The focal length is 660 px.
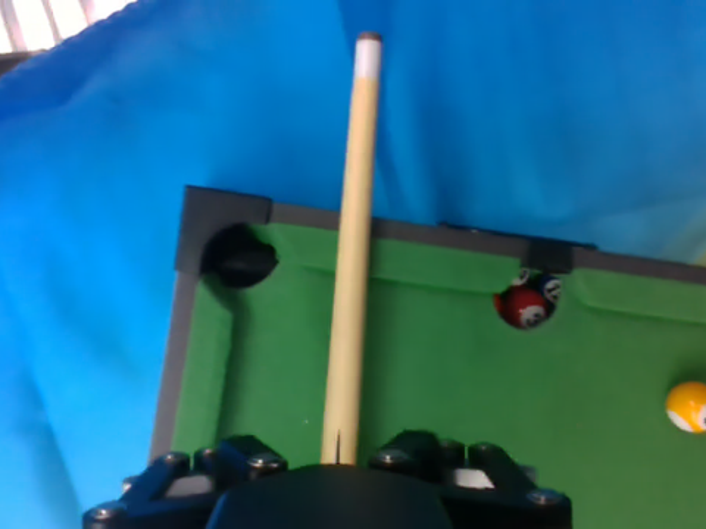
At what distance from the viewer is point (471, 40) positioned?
37.5 cm

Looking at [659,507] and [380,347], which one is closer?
[380,347]

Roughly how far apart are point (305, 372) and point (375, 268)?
6.4 cm

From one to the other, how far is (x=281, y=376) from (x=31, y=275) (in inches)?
5.86

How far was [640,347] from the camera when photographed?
0.351 metres

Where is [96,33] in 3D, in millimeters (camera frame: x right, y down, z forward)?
(-124, -112, 320)

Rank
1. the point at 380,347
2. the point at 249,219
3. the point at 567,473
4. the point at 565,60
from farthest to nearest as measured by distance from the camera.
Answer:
the point at 565,60
the point at 567,473
the point at 380,347
the point at 249,219

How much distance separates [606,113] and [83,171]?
297 mm

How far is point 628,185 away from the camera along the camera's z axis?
1.310 feet

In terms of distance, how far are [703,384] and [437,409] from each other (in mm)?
136

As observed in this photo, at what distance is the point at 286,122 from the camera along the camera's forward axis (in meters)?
0.365

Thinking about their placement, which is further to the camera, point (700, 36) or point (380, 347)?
point (700, 36)

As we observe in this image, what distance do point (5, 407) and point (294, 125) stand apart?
22.0 centimetres

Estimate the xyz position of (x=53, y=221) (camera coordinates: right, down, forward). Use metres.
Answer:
(-0.160, -0.023, 0.353)

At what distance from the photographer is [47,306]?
357mm

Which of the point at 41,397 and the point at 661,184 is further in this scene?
the point at 661,184

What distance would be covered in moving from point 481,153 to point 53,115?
0.235m

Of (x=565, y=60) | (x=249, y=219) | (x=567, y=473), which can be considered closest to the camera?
(x=249, y=219)

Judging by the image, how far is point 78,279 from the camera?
35.8 centimetres

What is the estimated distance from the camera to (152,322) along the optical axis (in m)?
0.366

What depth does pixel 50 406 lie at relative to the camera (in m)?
0.363

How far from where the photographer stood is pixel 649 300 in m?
0.332

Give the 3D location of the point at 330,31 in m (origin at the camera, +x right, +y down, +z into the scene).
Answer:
(-0.012, -0.127, 0.363)
